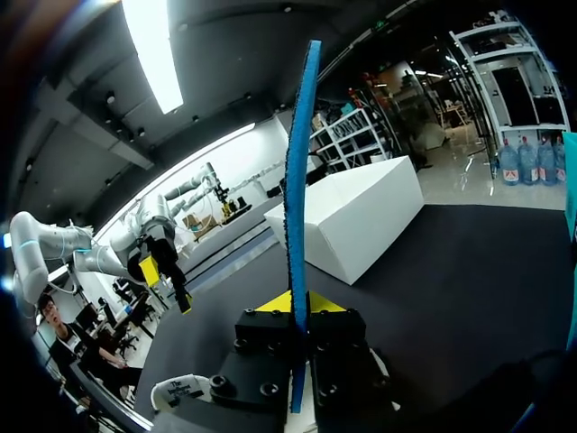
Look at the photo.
(1) delta depth the surface at (240, 176) vs the insole at (297, 180)?
Solution: 14.2 feet
(2) The white box at (361, 217) — depth?
Solution: 1.1 feet
(3) Estimate the distance between the camera and the surface at (199, 224).
Solution: 12.8 feet
(4) So how far away from us is the surface at (218, 161) in this picture?
Solution: 13.8 feet
(5) Which is at less depth: the surface at (213, 243) or the surface at (415, 83)?
Solution: the surface at (213, 243)
